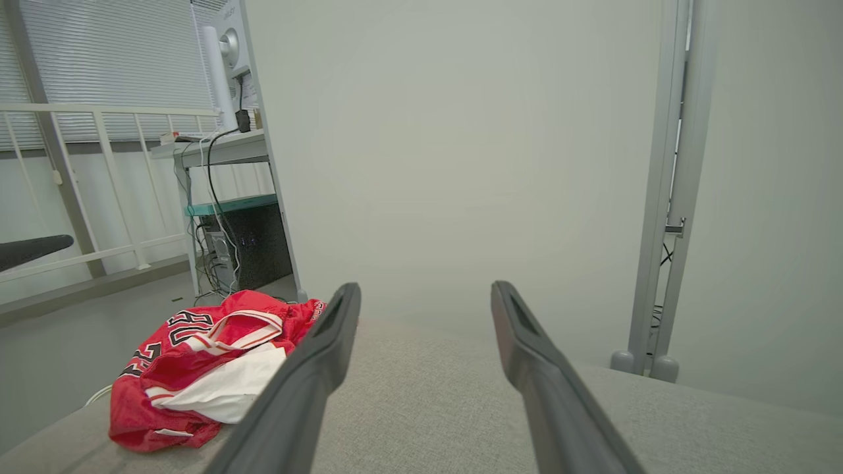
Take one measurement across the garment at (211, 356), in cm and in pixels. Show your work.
Actual size: about 23.4 cm
Edge pixels: (135, 452), (262, 292)
Apparent size = sqrt((262 - 135)^2 + (452 - 292)^2) = 204 px
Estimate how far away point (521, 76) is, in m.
0.57
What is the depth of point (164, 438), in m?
0.29
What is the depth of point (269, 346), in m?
0.39
